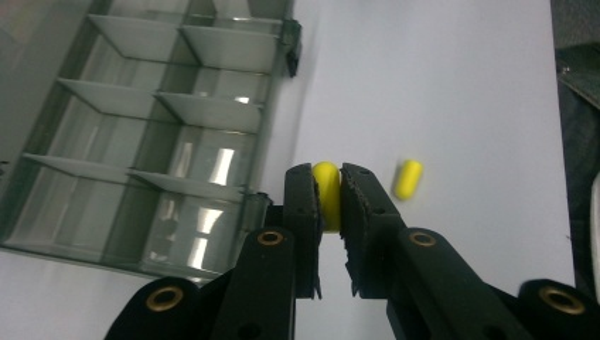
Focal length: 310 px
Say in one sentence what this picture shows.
A dark gripper holds a small yellow capsule-shaped piece above a white surface, with a similar piece to the right and a clear divided box to the left.
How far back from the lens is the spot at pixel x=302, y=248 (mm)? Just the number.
76
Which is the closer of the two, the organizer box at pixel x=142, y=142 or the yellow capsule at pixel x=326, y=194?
yellow capsule
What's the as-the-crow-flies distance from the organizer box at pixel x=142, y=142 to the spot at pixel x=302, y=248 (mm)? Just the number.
135
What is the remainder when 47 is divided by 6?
The remainder is 5, because 6 times 7 is 42.
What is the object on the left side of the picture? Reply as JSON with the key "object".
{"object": "clear compartment box"}
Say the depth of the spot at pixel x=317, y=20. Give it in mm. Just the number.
242
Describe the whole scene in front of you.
Your dark gripper is reaching in from the bottom of the view with a small yellow capsule-shaped object between its fingers. Another one like it lies on the white surface to the right, and a clear box divided into compartments sits on the left.
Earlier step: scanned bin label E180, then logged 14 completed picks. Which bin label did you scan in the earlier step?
Bin label E180.
